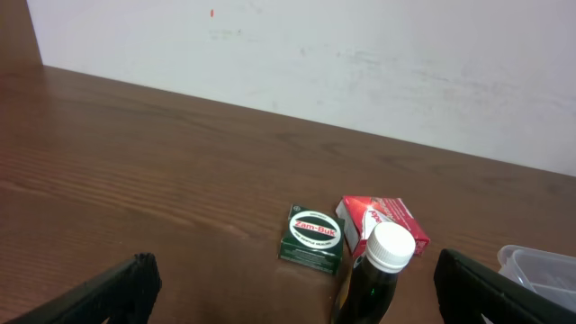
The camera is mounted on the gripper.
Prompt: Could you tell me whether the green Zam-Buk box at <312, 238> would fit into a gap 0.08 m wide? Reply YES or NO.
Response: YES.

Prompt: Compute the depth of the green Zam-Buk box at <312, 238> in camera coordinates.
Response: Approx. 0.296 m.

